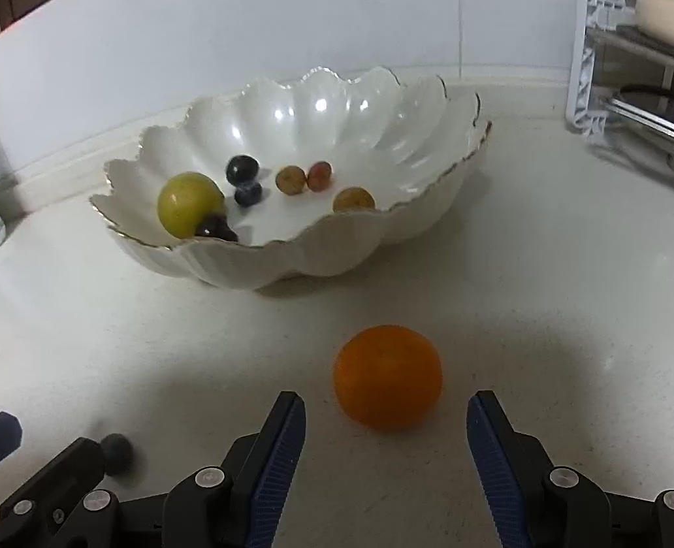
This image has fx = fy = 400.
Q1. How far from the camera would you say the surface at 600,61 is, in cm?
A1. 30.3 cm.

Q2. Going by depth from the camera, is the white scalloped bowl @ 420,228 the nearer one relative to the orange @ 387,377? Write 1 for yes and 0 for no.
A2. 0

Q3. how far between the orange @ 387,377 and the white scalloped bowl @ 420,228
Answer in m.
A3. 0.096 m.

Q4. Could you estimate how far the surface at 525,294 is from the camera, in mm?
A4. 210 mm.

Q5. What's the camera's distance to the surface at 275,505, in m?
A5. 0.080 m.

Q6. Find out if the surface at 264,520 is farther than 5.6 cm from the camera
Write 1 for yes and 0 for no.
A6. 1

